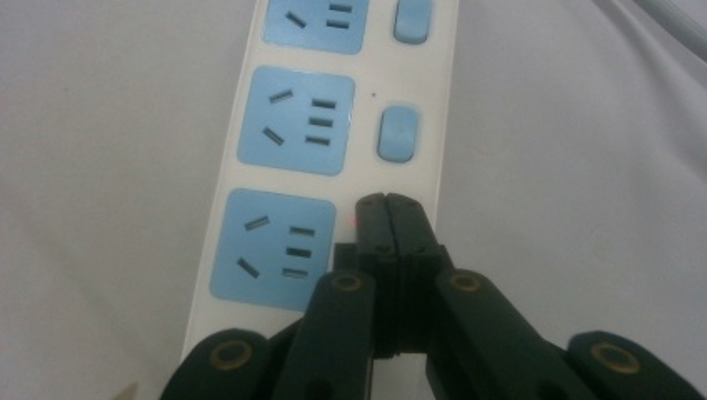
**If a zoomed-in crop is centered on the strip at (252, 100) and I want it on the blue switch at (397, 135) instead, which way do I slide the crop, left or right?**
Right.

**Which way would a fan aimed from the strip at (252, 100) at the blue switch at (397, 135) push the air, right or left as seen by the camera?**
Right.

